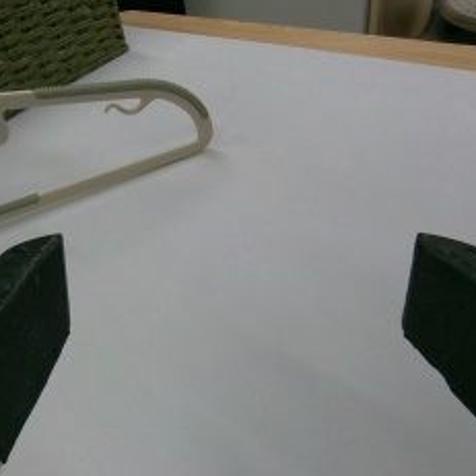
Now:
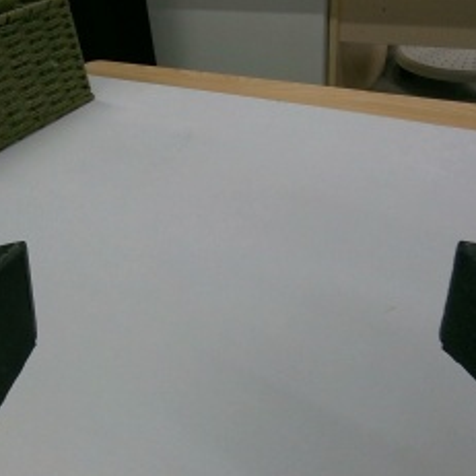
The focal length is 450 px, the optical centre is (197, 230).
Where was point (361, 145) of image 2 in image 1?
[428, 101]
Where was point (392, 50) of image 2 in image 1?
[438, 2]
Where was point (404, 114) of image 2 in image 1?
[473, 67]
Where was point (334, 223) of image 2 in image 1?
[401, 187]
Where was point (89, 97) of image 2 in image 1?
[123, 48]
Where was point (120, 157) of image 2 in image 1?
[159, 112]
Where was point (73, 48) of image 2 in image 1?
out of view
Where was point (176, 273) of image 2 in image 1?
[226, 238]
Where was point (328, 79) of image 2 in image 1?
[368, 30]
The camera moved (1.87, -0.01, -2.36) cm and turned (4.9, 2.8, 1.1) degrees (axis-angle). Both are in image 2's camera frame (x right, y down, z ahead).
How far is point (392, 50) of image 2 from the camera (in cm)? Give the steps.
In image 1: (438, 2)
Lens distortion: small
Corrected for the turn = (438, 2) rotated by (-4.9, -2.8, -1.1) degrees = (398, 49)
Parallax in x = 398 - 392 = 6 px, too small to triangulate
Depth ≈ 180.1 cm
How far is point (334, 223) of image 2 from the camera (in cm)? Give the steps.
In image 1: (401, 187)
Lens distortion: small
Corrected for the turn = (401, 187) rotated by (-4.9, -2.8, -1.1) degrees = (374, 223)
Parallax in x = 374 - 334 = 40 px
Pixels from centre = 374 - 197 = 177 px
Depth = (focal length * move right - pixels from centre * move ahead) / parallax = (450 * 1.87 - 177 * (-2.36)) / 40 = (841.5 - (-417.72)) / 40 = 1259.22 / 40 = 31.5 cm
